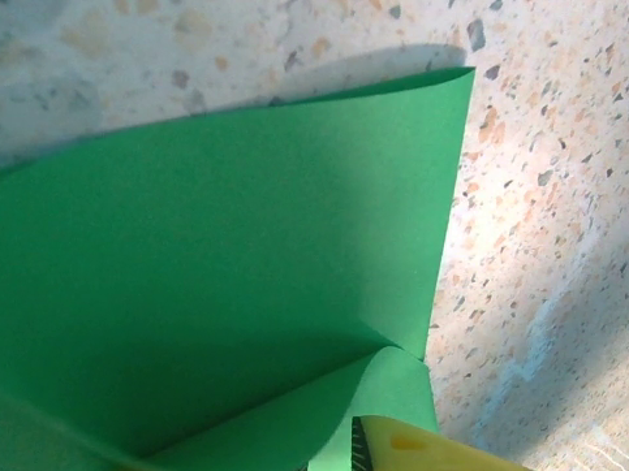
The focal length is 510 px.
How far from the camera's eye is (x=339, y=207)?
0.071 meters

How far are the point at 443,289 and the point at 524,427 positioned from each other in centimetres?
9.9

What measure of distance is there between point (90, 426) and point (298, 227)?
0.125ft

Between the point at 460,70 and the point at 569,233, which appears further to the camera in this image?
the point at 569,233

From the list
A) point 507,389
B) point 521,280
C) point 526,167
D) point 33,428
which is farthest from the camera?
point 507,389

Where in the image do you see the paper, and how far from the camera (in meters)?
(190, 267), 0.063 meters

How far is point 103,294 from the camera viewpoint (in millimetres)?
59

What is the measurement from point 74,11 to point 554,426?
0.202 meters

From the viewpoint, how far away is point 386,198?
0.247 feet

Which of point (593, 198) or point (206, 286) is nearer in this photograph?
point (206, 286)

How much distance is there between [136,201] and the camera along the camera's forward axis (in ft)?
0.177

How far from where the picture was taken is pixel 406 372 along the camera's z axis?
0.102m

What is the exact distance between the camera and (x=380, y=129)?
68 millimetres

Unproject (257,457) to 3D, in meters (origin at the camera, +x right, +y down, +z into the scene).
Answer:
(-0.008, 0.031, 0.070)

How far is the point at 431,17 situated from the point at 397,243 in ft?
0.111

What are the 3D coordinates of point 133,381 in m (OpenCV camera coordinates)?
(-0.024, 0.020, 0.067)

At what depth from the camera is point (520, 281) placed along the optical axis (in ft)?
0.378

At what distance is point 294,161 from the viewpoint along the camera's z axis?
6.3 cm
